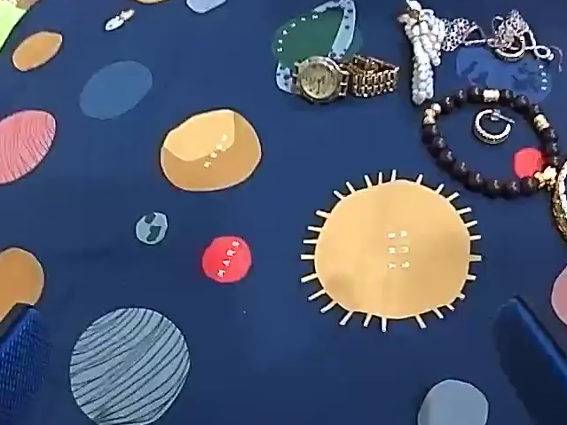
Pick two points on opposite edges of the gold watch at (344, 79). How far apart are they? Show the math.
True size ~ 5.0 cm
Endpoints: (294, 79), (397, 79)
Apparent size = 397 - 294 = 103 px
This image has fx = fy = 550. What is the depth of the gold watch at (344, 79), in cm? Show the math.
Depth = focal length * true size / apparent size = 550 * 5.0 / 103 = 26.7 cm
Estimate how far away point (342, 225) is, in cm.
21.5
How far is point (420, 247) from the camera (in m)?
0.204
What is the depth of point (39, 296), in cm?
20.7
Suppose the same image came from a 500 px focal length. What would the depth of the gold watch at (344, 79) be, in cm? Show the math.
Depth = focal length * true size / apparent size = 500 * 5.0 / 103 = 24.3 cm
